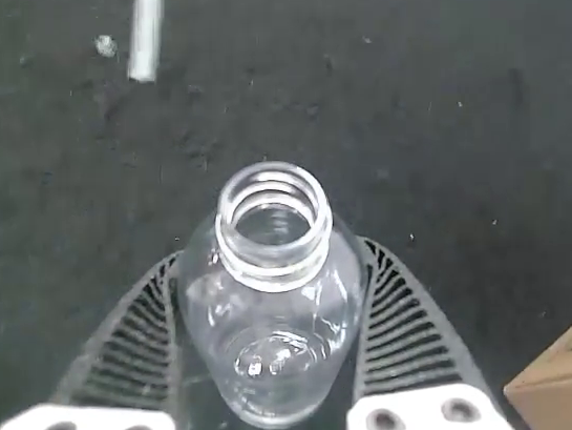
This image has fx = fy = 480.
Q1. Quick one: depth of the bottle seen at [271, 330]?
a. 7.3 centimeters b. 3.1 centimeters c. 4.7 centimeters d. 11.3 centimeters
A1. d.

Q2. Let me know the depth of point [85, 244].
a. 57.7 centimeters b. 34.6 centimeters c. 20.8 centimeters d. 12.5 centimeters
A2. c.

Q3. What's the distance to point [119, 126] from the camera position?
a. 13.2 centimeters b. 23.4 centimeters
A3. b.

